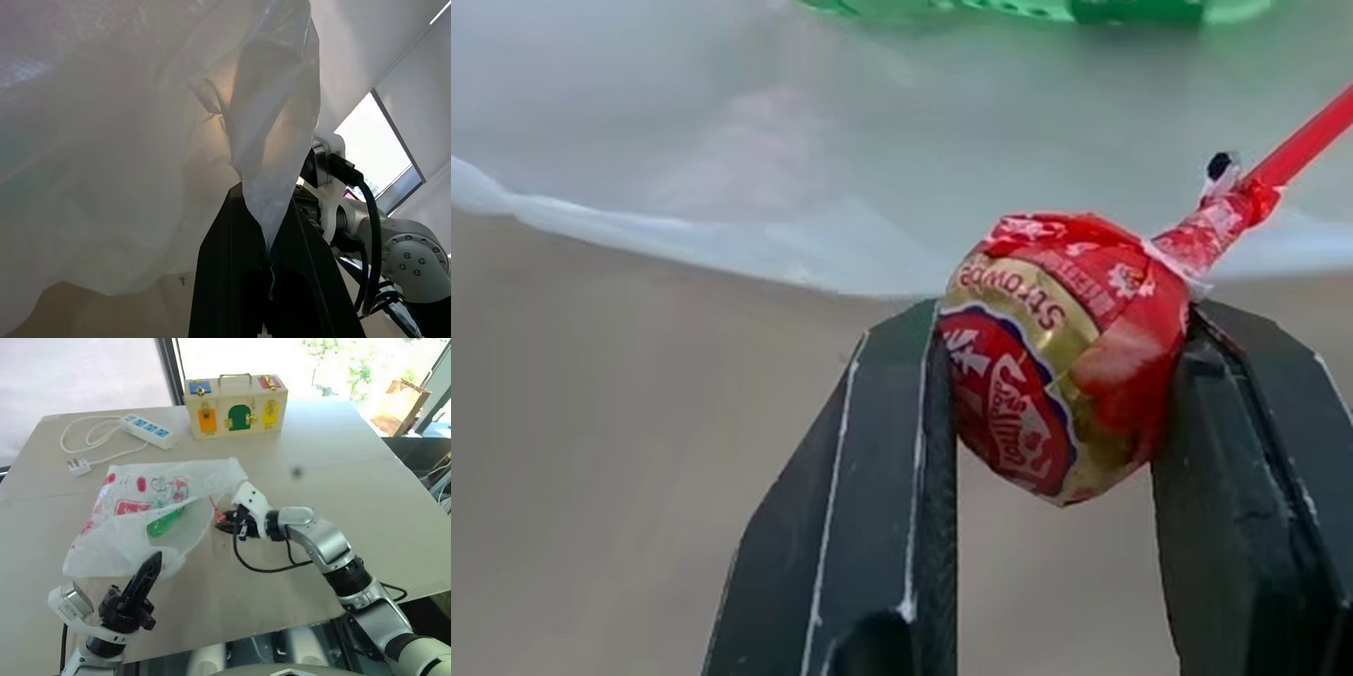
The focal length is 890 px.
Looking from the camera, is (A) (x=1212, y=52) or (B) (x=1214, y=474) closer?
(B) (x=1214, y=474)

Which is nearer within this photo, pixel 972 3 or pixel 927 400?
pixel 927 400

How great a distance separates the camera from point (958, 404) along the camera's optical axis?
0.281 ft

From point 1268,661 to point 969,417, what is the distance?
34 millimetres

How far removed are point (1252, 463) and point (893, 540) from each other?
2.7cm

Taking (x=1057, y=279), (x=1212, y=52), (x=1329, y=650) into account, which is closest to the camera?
(x=1329, y=650)

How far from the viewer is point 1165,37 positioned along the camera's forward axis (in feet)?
0.63

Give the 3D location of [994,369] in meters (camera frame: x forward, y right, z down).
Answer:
(0.082, 0.009, 0.003)

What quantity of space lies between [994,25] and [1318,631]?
0.17 m

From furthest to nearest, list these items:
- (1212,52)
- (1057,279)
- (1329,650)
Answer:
(1212,52)
(1057,279)
(1329,650)

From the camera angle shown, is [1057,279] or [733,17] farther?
[733,17]

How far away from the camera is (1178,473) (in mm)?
78

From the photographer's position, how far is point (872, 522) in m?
0.07

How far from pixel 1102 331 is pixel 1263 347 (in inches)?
0.57

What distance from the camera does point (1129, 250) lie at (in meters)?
0.09

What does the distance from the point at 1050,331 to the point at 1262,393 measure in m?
0.02

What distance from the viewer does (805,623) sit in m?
0.06

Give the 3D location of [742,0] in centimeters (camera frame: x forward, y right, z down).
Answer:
(21.8, -4.0, -8.4)

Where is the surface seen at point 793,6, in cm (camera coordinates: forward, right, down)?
(21.6, -2.7, -8.3)

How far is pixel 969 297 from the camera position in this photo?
8.6cm

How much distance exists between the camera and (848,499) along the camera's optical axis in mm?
67

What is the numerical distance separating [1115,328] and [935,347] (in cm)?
1.7

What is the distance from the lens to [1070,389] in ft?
0.26
